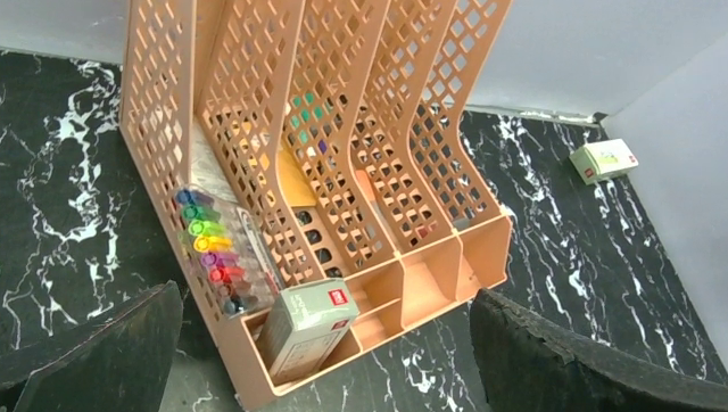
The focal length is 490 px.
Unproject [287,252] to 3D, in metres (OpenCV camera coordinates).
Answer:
(-0.072, 0.044, 0.456)

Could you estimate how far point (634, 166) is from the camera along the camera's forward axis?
84.4 cm

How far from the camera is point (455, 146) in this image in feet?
1.905

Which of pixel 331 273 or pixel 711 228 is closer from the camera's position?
pixel 331 273

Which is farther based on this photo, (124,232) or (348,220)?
(348,220)

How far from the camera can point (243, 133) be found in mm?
464

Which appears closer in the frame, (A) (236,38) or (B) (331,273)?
(A) (236,38)

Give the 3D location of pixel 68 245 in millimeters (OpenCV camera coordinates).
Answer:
(-262, 35, 415)

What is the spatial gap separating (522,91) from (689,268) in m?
0.389

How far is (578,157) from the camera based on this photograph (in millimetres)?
821

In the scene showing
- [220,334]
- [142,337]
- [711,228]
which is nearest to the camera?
[142,337]

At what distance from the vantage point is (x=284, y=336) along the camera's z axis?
0.344 m

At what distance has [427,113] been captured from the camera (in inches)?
23.72

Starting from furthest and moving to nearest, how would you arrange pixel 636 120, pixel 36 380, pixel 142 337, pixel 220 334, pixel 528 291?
1. pixel 636 120
2. pixel 528 291
3. pixel 220 334
4. pixel 142 337
5. pixel 36 380

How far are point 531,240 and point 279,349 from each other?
1.474ft

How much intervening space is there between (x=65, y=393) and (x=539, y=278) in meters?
0.651

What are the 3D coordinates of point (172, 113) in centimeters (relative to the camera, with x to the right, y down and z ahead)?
(-14.7, -7.1, 37.1)

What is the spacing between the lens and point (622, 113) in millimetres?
943

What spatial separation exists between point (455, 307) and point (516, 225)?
0.183 metres

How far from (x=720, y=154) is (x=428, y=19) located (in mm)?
602

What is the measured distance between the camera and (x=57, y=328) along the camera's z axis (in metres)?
0.378

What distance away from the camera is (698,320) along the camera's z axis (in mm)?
776

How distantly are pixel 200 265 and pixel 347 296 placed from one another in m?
0.109
